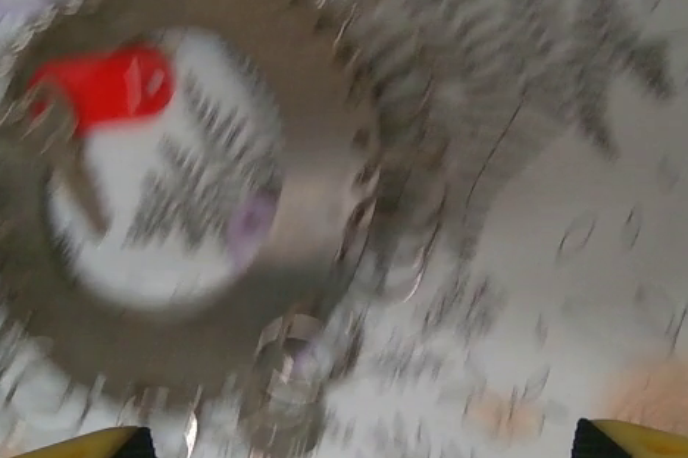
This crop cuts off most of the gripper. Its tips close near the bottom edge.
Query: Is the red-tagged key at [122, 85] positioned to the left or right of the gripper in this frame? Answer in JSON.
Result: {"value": "left"}
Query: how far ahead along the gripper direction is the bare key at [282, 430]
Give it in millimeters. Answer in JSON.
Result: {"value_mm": 51}
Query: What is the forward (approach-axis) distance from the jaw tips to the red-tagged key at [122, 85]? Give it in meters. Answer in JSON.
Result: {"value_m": 0.112}
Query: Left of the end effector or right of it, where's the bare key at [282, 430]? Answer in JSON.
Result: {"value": "left"}
